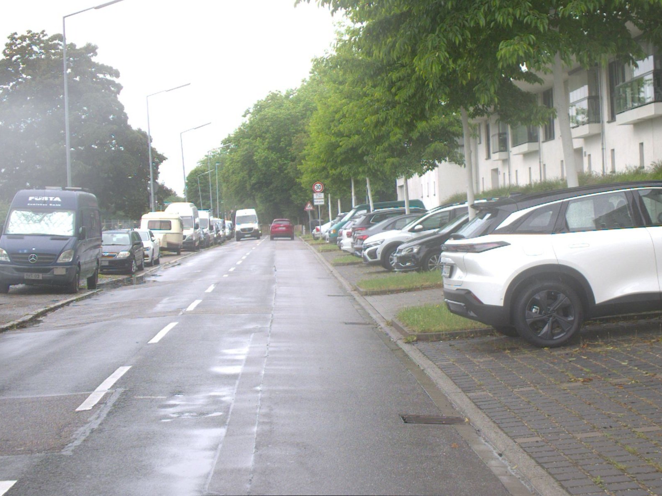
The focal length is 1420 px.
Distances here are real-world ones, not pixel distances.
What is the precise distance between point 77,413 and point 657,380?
4842 millimetres

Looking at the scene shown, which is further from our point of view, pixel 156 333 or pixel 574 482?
pixel 156 333

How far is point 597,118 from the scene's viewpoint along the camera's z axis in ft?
186

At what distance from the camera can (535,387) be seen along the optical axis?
12203mm

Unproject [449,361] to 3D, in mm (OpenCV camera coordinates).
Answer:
(1237, 1174, 14775)

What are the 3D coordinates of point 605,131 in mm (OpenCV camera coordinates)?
(10308, -4356, 53304)

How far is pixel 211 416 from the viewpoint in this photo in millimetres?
10855

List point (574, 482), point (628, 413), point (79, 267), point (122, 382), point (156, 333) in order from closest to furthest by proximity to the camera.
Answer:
point (574, 482)
point (628, 413)
point (122, 382)
point (156, 333)
point (79, 267)

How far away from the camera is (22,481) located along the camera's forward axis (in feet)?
27.2

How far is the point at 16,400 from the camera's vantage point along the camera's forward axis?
40.4 ft

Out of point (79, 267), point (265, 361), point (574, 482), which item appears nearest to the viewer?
point (574, 482)

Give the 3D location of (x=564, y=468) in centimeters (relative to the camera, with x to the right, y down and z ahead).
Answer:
(139, 130, 844)

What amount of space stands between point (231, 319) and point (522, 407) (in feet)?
34.0

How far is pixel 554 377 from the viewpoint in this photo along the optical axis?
41.9 feet

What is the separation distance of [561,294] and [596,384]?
3.03m

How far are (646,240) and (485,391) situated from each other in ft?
11.8

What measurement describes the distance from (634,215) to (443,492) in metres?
7.91

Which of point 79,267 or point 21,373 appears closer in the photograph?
point 21,373

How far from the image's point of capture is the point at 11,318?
83.3 feet

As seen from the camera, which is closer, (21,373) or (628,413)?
(628,413)

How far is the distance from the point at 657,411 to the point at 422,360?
5.07m

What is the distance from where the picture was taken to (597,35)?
18.1 meters

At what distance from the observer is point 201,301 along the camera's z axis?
26.2 m
